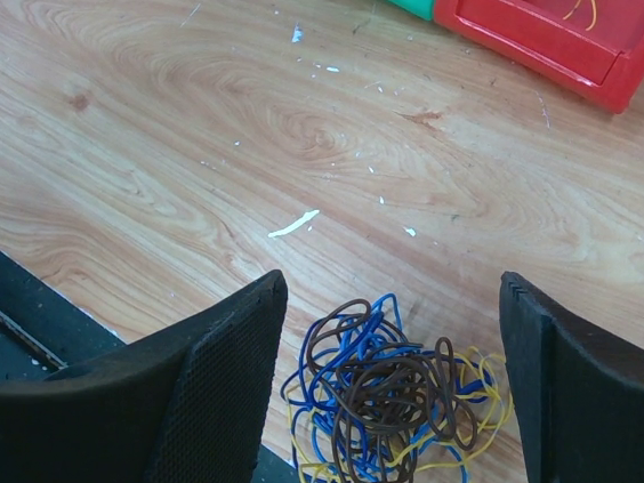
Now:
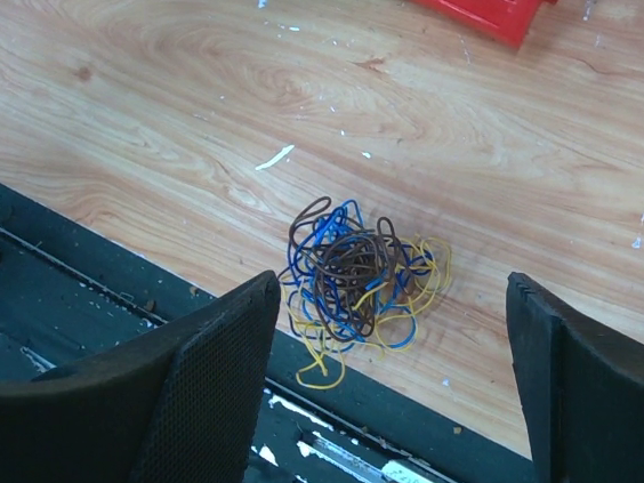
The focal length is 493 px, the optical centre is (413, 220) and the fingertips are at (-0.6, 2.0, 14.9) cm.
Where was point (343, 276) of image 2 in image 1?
[376, 412]
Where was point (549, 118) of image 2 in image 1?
out of view
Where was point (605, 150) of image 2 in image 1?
out of view
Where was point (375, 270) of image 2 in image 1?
[421, 409]
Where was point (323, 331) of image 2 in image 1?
[339, 479]
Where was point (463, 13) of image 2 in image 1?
[550, 65]
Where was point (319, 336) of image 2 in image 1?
[332, 482]
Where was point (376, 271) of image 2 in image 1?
[422, 411]
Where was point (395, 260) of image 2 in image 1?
[446, 387]
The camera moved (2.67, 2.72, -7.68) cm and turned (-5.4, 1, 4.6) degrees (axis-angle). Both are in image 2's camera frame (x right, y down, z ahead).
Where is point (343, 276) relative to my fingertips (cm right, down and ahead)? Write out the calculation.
Same point in image 1: (376, 412)
Lens distortion: small
Corrected for the turn = (376, 412) rotated by (5.4, -1, -4.6) degrees = (382, 363)
Disparity in y = 363 - 276 = 87 px
Pixels from centre = 363 - 220 = 143 px
Depth = (focal length × move down - pixels from centre × move ahead) / disparity = (493 × 2.72 - 143 × (-7.68)) / 87 = (1340.96 - (-1098.24)) / 87 = 2439.2 / 87 = 28.0 cm
Right of the camera = (x - centre x) × depth / focal length = (343 - 413) × 28.0 / 493 = -4.0 cm
Down from the camera = (y - centre y) × depth / focal length = (276 - 220) × 28.0 / 493 = 3.2 cm
From the fingertips = (right, down, depth) - fingertips = (-4.0, 3.2, 28.0) - (-0.6, 2.0, 14.9) = (-3.4, 1.2, 13.1) cm
Between the fingers? no
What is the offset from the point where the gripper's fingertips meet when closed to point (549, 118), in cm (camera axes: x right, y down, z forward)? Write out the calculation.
Same point in image 1: out of view, so can't triangulate
Depth by eye ≈ 33.0 cm
Right of the camera = (x - centre x) × depth / focal length = (549 - 413) × 33.0 / 493 = 9.1 cm
Down from the camera = (y - centre y) × depth / focal length = (118 - 220) × 33.0 / 493 = -6.8 cm
From the fingertips = (right, down, depth) - fingertips = (9.1, -6.8, 33.0) - (-0.6, 2.0, 14.9) = (9.7, -8.8, 18.1) cm
Between the fingers? no
